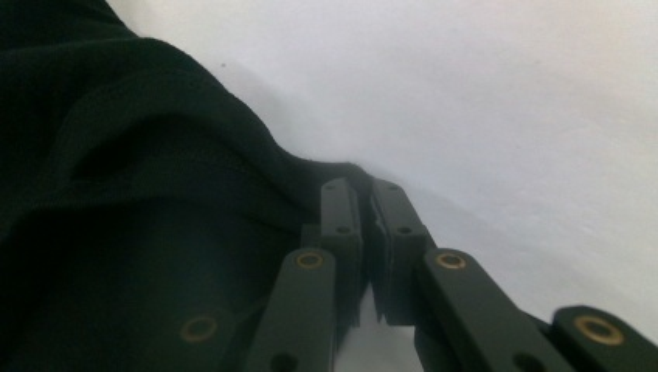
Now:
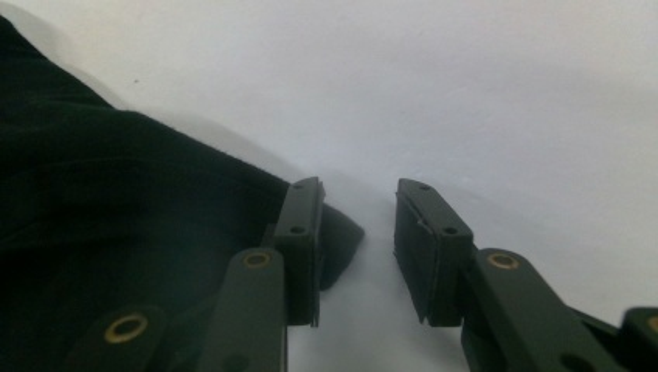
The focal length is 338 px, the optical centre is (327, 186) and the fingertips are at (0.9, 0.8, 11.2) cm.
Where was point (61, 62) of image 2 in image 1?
[138, 31]
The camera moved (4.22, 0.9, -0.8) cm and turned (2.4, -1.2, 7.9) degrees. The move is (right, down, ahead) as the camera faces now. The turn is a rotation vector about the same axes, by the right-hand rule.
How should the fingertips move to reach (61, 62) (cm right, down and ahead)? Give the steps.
Match in image 1: (138, 31)
Lens distortion: small
With the camera's turn undone = (138, 31) rotated by (-2.4, 1.2, -7.9) degrees = (132, 75)
Disparity in x = 132 - 61 = 71 px
Pixels from centre = 132 - 327 = -195 px
Depth = (focal length * move right - pixels from centre * move ahead) / disparity = (338 * 4.22 - (-195) * (-0.8)) / 71 = (1426.36 - 156) / 71 = 1270.36 / 71 = 17.9 cm
Right of the camera ~ -14.3 cm
Down from the camera ~ -6.6 cm
Offset = (right, down, depth) - fingertips = (-14.3, -6.6, 17.9) - (0.9, 0.8, 11.2) = (-15.2, -7.4, 6.7) cm
Would closing now pinch that exact spot? no
